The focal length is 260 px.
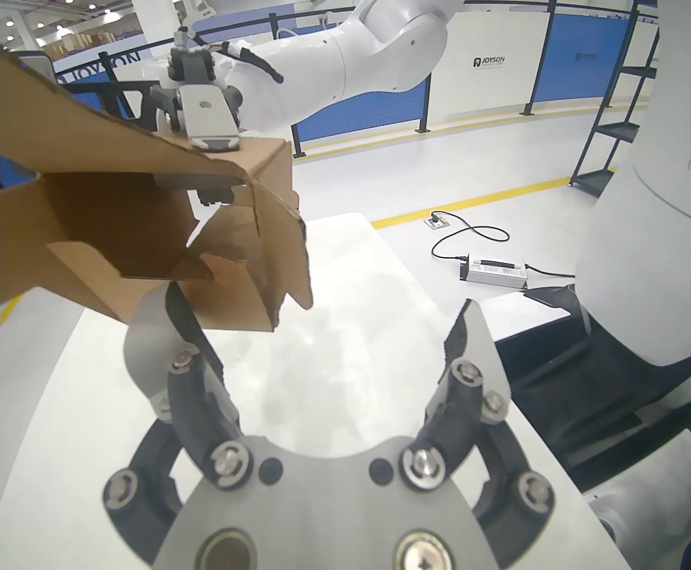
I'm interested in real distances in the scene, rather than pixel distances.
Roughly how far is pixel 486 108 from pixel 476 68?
1.566 feet

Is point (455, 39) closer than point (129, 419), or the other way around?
point (129, 419)

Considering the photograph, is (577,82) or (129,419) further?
(577,82)

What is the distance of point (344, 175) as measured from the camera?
2.38 meters

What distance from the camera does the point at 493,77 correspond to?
273.8 centimetres

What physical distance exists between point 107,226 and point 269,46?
0.846 feet

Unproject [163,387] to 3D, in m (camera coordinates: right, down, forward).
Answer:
(-0.051, 0.029, 0.076)

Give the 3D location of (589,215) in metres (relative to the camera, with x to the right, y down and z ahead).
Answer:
(1.610, -0.466, 1.499)

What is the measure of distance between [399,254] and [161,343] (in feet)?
4.81

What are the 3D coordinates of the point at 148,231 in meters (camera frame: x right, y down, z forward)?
(-0.102, -0.033, 0.141)

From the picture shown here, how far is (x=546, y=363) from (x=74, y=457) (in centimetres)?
88.0

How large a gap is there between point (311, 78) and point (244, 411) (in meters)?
0.39

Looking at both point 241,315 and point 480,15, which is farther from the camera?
point 480,15

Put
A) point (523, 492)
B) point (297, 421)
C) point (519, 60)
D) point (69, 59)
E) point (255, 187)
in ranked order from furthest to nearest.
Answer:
point (519, 60), point (69, 59), point (297, 421), point (255, 187), point (523, 492)

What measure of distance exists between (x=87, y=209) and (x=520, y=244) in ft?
5.69

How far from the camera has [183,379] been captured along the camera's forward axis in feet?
0.25

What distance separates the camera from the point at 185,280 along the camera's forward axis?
0.390 ft

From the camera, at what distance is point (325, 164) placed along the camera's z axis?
103.63 inches

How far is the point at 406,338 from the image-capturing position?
14.19 inches

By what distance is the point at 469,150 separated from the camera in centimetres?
240.8

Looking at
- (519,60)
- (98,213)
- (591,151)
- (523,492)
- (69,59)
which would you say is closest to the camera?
(523,492)

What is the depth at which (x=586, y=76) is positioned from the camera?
9.132 feet

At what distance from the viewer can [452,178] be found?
204.5cm
